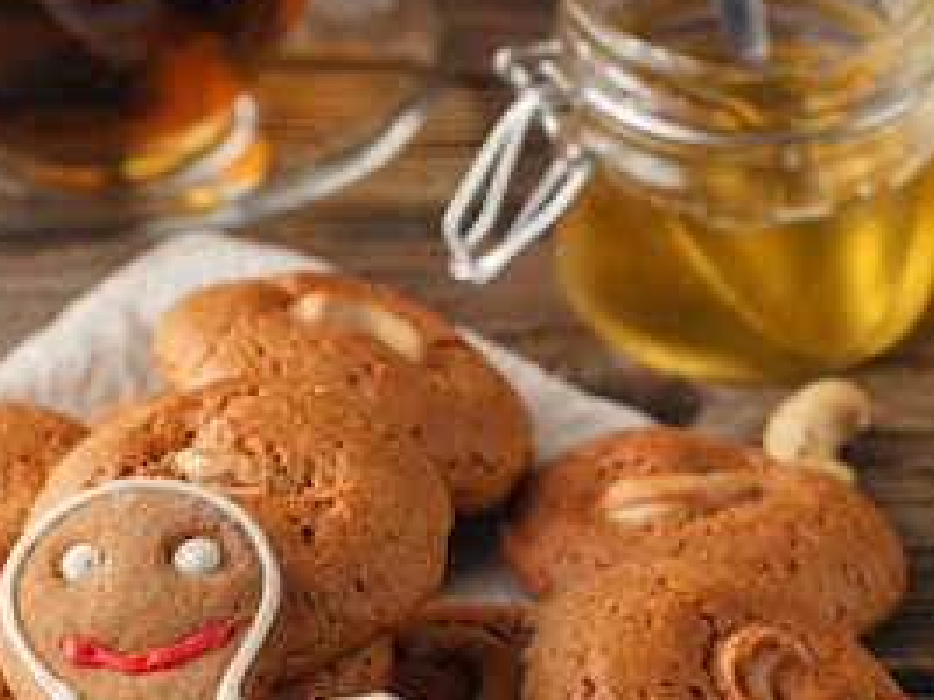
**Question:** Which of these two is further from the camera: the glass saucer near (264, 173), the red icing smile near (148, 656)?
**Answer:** Comparing how far the glass saucer near (264, 173) and the red icing smile near (148, 656) are from the camera, the farther is the glass saucer.

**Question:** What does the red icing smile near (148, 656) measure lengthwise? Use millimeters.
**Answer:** Measured along its longest side, the red icing smile near (148, 656) is about 25 mm.

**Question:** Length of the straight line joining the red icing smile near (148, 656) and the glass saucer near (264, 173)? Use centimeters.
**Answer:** The vector from the red icing smile near (148, 656) to the glass saucer near (264, 173) has a length of 25.5 cm.

